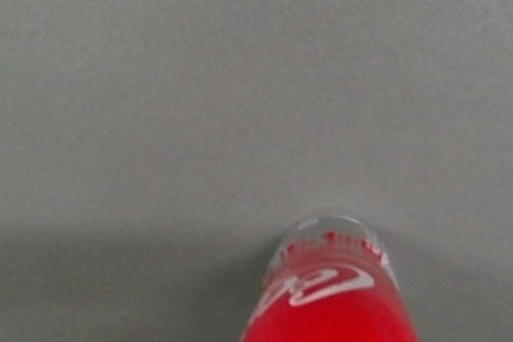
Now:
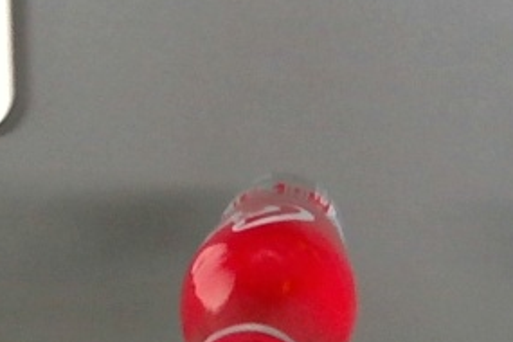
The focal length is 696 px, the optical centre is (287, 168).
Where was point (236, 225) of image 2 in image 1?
moved
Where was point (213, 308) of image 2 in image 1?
moved
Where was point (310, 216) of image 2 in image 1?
moved
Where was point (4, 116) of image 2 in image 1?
out of view
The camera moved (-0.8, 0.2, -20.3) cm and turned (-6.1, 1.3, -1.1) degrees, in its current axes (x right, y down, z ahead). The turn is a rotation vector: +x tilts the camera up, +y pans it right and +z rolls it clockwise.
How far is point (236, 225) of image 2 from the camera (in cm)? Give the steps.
In image 1: it moved, so can't triangulate
Depth ≈ 19.1 cm
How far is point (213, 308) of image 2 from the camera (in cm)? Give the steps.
In image 1: it moved, so can't triangulate
Depth ≈ 17.2 cm
